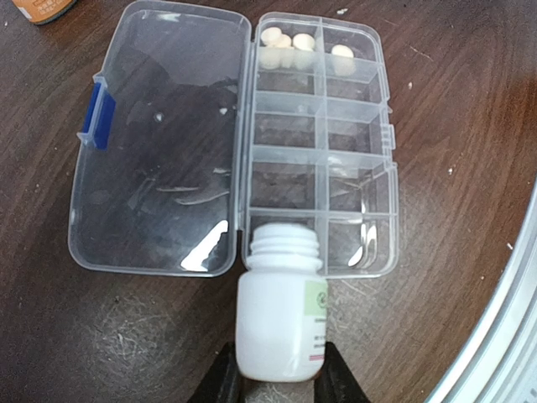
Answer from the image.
gripper aperture needed for the small white labelled bottle @ <280, 333> in inches?
1.0 inches.
Tell me which of the small white labelled bottle @ <280, 333> and the organiser @ <216, 134> is more distant from the lens.
The organiser.
I want to know how far the small white labelled bottle @ <280, 333> is from the organiser @ <216, 134>. (in inches)
3.7 inches.
